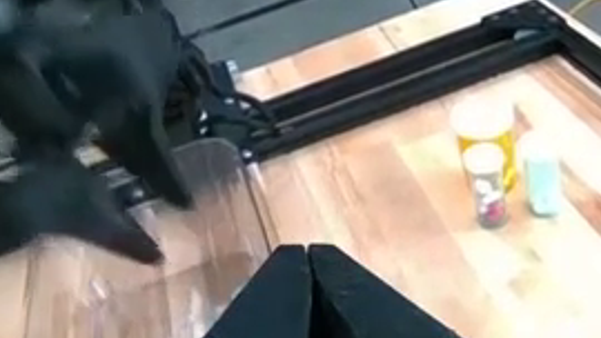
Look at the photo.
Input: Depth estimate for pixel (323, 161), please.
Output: Seen from the camera, pixel (323, 161) lies at a depth of 66.4 cm.
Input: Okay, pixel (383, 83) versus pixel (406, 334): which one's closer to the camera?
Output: Comparing pixel (383, 83) with pixel (406, 334), the nearer to the camera is pixel (406, 334).
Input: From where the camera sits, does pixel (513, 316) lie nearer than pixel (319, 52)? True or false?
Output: True
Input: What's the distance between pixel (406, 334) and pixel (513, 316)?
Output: Pixel (406, 334) and pixel (513, 316) sit about 43.1 cm from each other.
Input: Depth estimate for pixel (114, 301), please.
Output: The image puts pixel (114, 301) at a depth of 58.7 cm.
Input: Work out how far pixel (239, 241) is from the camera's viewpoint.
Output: From where the picture was taken, pixel (239, 241) is about 59.0 cm away.
